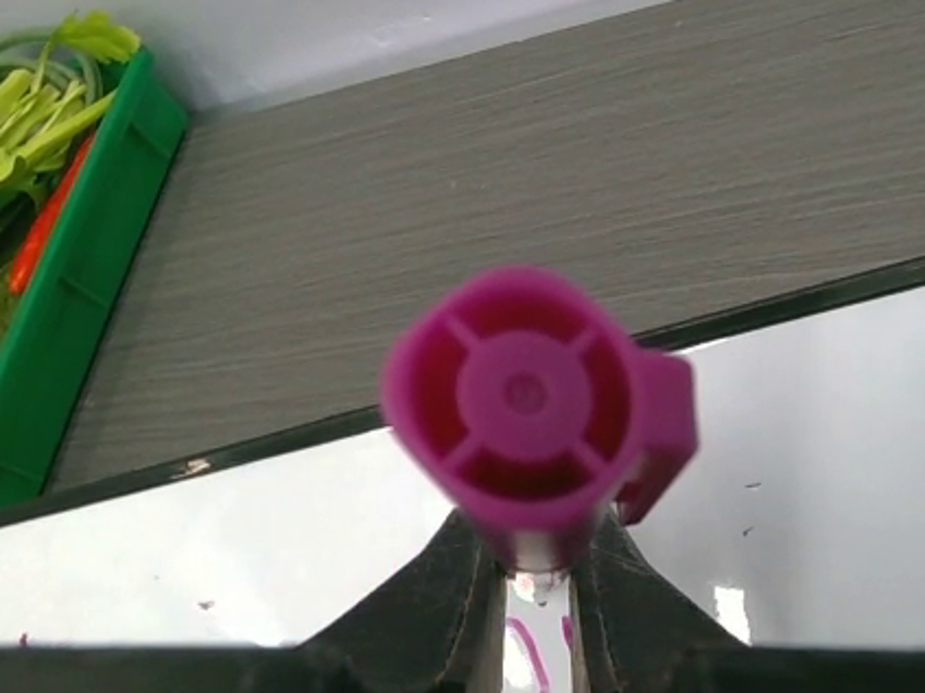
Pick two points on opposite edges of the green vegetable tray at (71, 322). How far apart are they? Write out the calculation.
Physical span ~ 5.4 cm
Opposite edges: (31, 284), (108, 317)
Span in the image = sqrt((108 - 31)**2 + (317 - 284)**2) = 84 px
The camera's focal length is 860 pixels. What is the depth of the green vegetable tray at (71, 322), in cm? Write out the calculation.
Depth = focal length * physical span / span in the image = 860 * 5.4 / 84 = 55.3 cm
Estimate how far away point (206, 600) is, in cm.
22.8
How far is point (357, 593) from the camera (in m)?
0.214
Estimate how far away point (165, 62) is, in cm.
62.8
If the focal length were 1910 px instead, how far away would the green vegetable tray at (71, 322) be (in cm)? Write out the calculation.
Depth = focal length * physical span / span in the image = 1910 * 5.4 / 84 = 122.8 cm
